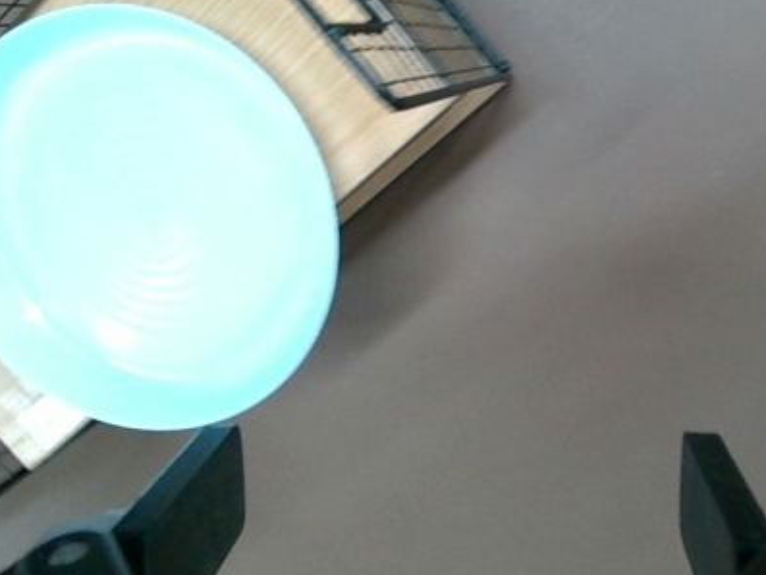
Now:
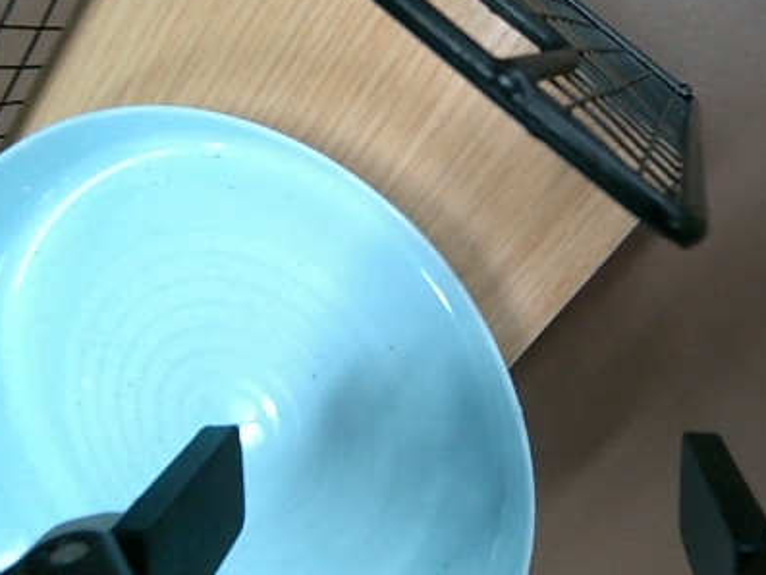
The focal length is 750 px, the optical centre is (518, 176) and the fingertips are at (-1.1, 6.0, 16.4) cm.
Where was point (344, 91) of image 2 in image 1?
[262, 21]
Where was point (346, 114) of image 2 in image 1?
[261, 35]
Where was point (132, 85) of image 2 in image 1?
out of view
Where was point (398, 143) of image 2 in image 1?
[291, 58]
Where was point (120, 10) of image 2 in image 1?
out of view
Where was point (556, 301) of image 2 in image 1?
[370, 166]
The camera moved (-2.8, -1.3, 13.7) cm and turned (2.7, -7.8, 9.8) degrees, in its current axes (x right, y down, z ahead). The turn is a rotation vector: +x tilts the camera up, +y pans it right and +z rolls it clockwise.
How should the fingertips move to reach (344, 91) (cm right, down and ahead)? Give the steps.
In image 1: (262, 21)
Lens distortion: small, but the parallax is too slight for a reliable depth
Depth by eye ≈ 18.9 cm
Right of the camera = (x - centre x) × depth / focal length = (344 - 518) × 18.9 / 750 = -4.4 cm
Down from the camera = (y - centre y) × depth / focal length = (91 - 176) × 18.9 / 750 = -2.1 cm
From the fingertips = (right, down, depth) - fingertips = (-4.4, -2.1, 18.9) - (-1.1, 6.0, 16.4) = (-3.3, -8.1, 2.5) cm
Between the fingers? no
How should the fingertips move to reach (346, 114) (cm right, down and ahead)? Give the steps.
In image 1: (261, 35)
Lens distortion: small
With the camera's turn undone = (261, 35) rotated by (-2.7, 7.8, -9.8) degrees = (355, 111)
Parallax in x = 355 - 346 = 9 px, too small to triangulate
Depth by eye ≈ 19.0 cm
Right of the camera = (x - centre x) × depth / focal length = (346 - 518) × 19.0 / 750 = -4.4 cm
Down from the camera = (y - centre y) × depth / focal length = (114 - 176) × 19.0 / 750 = -1.6 cm
From the fingertips = (right, down, depth) - fingertips = (-4.4, -1.6, 19.0) - (-1.1, 6.0, 16.4) = (-3.3, -7.6, 2.6) cm
Between the fingers? no
